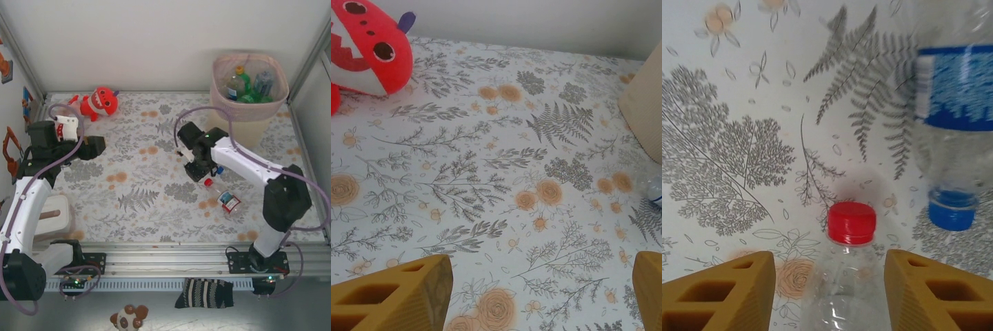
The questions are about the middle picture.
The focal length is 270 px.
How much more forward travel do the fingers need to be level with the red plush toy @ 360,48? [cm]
26.6

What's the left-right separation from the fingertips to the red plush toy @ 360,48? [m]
0.208 to the left

